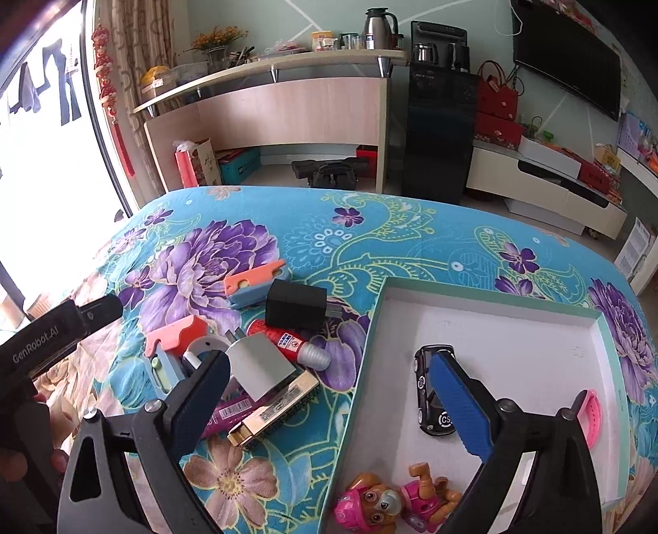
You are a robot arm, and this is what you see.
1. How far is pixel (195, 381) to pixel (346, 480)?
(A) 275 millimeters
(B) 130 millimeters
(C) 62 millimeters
B
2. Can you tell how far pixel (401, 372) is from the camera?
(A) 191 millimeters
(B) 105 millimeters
A
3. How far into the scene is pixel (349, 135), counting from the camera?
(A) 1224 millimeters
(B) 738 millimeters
A
